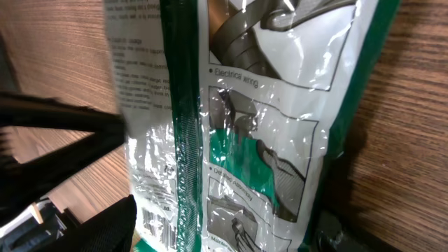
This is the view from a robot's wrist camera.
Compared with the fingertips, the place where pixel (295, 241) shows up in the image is lower.
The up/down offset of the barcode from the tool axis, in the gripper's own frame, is 5 cm down.
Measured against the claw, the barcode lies left.
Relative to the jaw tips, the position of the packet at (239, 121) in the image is higher.
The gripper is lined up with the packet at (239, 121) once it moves 1 cm right and 4 cm up.
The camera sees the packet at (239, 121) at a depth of 8 cm.
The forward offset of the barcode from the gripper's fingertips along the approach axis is 4 cm.
